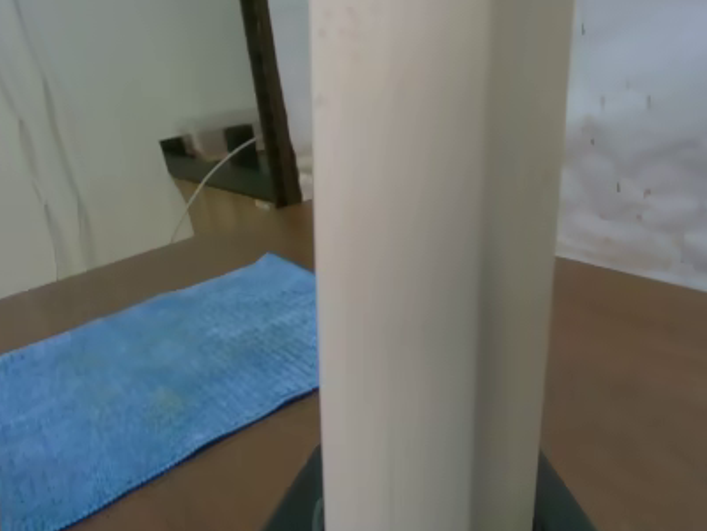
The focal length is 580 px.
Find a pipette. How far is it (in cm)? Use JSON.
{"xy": [434, 269], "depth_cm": 5.4}
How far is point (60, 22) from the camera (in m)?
1.507
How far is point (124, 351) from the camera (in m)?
0.529
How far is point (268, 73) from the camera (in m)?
0.924
